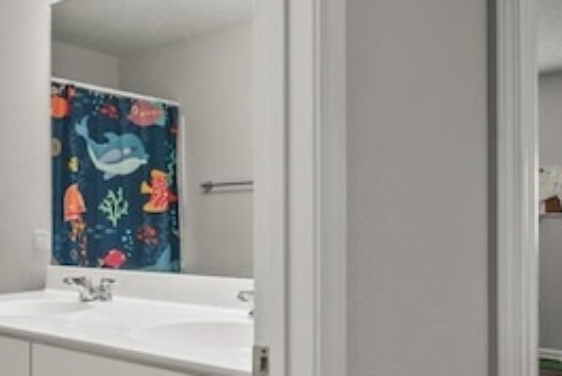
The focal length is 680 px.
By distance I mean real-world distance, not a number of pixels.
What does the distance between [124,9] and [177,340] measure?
4.18 feet

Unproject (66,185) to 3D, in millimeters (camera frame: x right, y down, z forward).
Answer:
(-825, -5, 2679)

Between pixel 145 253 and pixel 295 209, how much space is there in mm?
1498

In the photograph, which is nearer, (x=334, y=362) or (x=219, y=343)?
(x=334, y=362)

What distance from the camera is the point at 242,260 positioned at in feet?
6.83

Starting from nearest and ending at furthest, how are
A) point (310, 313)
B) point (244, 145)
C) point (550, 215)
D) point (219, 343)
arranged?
1. point (310, 313)
2. point (219, 343)
3. point (244, 145)
4. point (550, 215)

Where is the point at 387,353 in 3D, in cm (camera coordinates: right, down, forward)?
(18, 28, 111)

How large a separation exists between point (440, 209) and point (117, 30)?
1652 millimetres

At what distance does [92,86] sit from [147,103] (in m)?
0.31

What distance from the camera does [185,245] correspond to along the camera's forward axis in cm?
227

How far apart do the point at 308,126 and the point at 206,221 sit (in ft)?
4.22

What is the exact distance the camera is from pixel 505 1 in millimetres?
1394

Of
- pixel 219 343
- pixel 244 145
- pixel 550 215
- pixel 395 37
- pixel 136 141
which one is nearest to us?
pixel 395 37

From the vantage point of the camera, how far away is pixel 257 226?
1.03m

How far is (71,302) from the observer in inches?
94.9

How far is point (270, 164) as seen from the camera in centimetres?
102

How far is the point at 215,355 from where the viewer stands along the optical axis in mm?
1343

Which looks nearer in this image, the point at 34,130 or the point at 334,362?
the point at 334,362

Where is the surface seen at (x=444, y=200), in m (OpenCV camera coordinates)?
(0.31, 0.03, 1.26)

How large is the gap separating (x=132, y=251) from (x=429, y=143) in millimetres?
1477

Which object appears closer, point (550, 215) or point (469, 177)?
point (469, 177)

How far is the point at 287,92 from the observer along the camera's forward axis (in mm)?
1006

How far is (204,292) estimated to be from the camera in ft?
7.05
